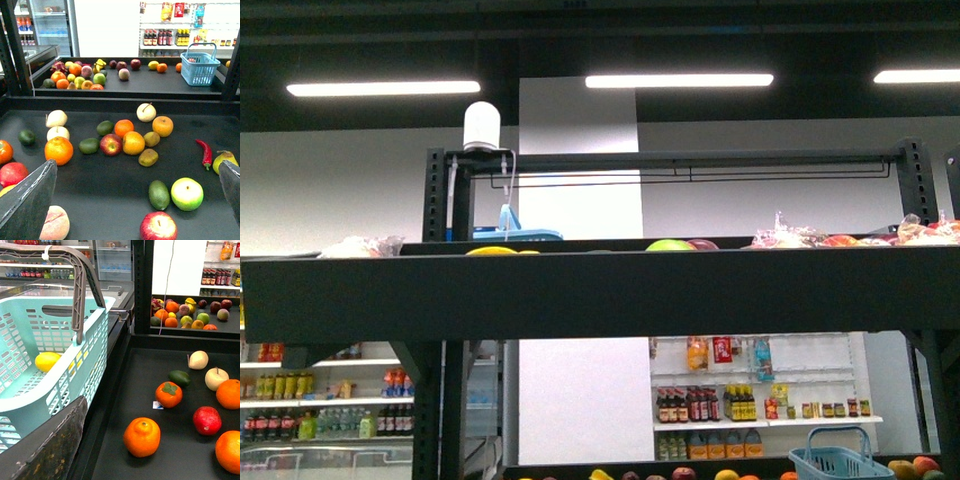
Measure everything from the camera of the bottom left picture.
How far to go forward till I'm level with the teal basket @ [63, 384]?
roughly 14.2 centimeters
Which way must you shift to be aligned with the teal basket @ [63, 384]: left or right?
left
